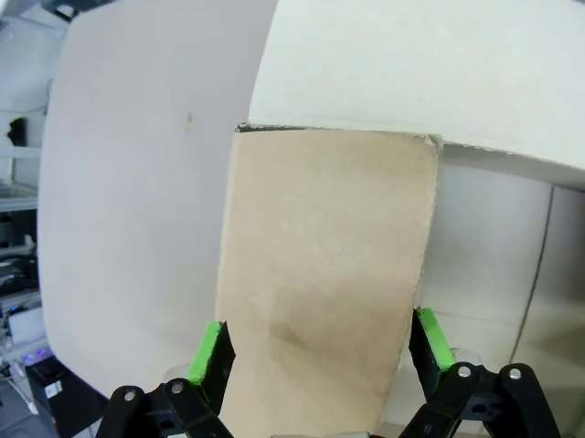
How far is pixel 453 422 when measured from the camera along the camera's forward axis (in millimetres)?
71

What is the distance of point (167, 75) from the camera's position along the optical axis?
1.056 ft

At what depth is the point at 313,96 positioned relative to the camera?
17.7 cm

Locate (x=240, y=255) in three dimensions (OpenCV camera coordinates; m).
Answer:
(-0.030, 0.018, 0.188)

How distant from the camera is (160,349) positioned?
0.366 metres

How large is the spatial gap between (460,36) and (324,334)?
180mm

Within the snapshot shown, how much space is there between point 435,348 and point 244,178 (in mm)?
131

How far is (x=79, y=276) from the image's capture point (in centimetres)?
40.9

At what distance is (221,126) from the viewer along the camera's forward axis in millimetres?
305

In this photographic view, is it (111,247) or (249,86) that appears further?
(111,247)

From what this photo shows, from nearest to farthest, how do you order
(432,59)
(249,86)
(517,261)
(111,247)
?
(432,59), (517,261), (249,86), (111,247)

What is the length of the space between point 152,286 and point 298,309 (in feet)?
0.830

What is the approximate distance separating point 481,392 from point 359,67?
0.544 ft

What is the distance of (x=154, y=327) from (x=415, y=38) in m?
0.388

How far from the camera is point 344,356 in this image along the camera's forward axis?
5.96 inches

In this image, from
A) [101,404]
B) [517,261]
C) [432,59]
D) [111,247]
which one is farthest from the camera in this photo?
[101,404]

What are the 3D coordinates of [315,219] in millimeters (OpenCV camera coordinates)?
(11, -2, 160)

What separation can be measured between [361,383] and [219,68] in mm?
298

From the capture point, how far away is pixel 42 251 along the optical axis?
1.460 feet

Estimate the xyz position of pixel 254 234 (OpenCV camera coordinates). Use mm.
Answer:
(-21, 6, 182)

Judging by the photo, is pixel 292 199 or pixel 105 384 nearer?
pixel 292 199

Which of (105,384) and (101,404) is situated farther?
(101,404)

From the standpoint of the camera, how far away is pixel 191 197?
1.063 feet
